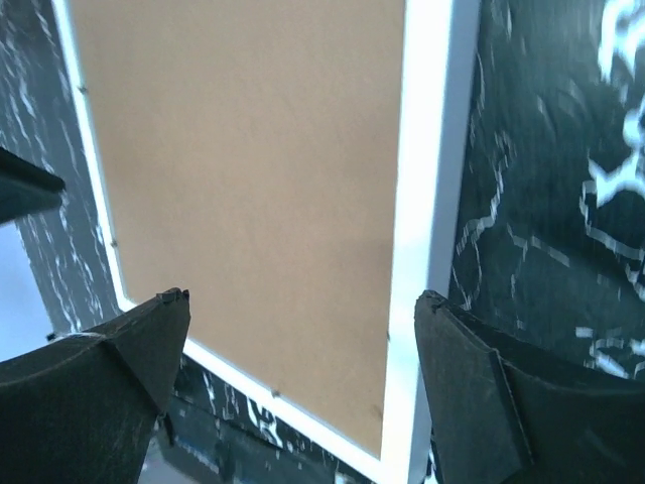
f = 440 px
- how far is point x=252, y=450 from the board at x=246, y=151 in real life
[A] 29.3 centimeters
[B] 15.3 centimeters
- [A] 29.3 centimeters
- Point x=546, y=282 is how far from point x=127, y=202?
[A] 33.3 centimeters
[B] 64.7 centimeters
- [A] 33.3 centimeters
- What distance separates the board at x=246, y=151 from the camera?
[A] 7.5 centimeters
[B] 13.9 centimeters
[C] 25.8 centimeters
[D] 4.1 centimeters
- [C] 25.8 centimeters
- how far is point x=596, y=54 from point x=467, y=332 in real life
[A] 11.5 centimeters
[B] 5.8 centimeters
- [A] 11.5 centimeters
- what depth is point x=467, y=332 at
[A] 14.8 centimeters
[B] 10.0 centimeters
- [B] 10.0 centimeters
- How far apart, point to point, are point x=342, y=343 and point x=217, y=306?
[A] 12.0 centimeters
[B] 5.8 centimeters
- [A] 12.0 centimeters
- Am I right that point x=596, y=54 is closer to the camera than point x=252, y=450, or not?
[A] Yes
[B] No
- [A] Yes
- which is nearer, point x=127, y=202 or point x=217, y=306
[A] point x=127, y=202
[B] point x=217, y=306
- [B] point x=217, y=306
